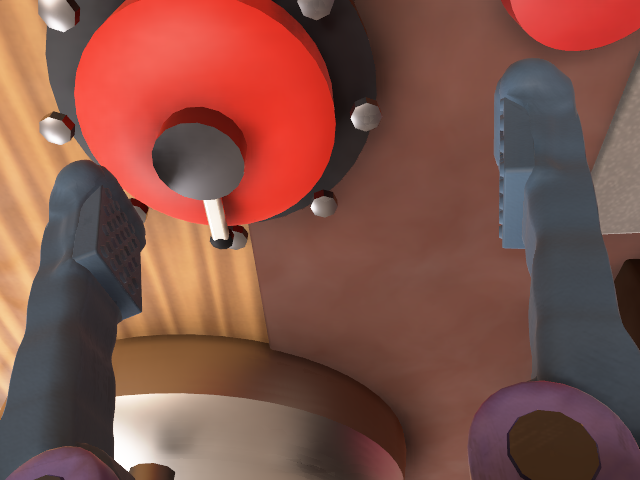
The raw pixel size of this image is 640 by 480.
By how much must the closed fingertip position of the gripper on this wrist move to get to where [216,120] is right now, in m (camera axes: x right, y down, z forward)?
(-0.024, -0.010, 0.000)

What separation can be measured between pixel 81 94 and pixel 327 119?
0.07 m

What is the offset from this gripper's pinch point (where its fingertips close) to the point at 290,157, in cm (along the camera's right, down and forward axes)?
(-0.4, -0.3, 1.8)

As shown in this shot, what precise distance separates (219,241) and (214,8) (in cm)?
7.1

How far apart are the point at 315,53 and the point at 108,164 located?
0.07 metres

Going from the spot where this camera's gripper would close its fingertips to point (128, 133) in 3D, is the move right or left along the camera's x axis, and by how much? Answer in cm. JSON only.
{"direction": "left", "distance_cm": 5.2}

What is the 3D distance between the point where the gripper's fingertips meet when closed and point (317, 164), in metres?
0.03

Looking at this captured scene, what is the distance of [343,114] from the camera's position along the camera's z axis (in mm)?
172

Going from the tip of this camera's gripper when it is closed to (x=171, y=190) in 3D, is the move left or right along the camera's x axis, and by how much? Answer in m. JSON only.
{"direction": "left", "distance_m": 0.043}

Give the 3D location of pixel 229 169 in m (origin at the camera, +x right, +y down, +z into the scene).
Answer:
(-0.026, -0.020, 0.139)

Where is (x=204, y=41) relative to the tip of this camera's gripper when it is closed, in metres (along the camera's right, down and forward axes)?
(-0.026, -0.030, -0.005)

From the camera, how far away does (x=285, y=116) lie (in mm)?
142

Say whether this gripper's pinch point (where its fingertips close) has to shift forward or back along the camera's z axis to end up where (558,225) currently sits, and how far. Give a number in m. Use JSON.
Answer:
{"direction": "back", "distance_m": 0.052}

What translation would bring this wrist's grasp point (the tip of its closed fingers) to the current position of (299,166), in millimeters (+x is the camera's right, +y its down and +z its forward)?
(-2, -1, 21)

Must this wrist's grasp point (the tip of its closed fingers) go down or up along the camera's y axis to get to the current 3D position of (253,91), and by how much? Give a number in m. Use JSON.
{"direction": "up", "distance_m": 0.019}

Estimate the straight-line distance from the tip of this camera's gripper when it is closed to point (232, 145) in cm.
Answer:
2.0

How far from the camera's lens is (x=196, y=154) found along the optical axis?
0.14 m

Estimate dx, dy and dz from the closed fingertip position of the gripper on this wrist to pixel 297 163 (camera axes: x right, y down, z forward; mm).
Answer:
(-2, -1, 20)

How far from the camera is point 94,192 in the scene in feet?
0.41

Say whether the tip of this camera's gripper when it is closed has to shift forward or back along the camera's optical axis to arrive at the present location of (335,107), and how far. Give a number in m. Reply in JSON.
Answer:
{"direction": "forward", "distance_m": 0.036}
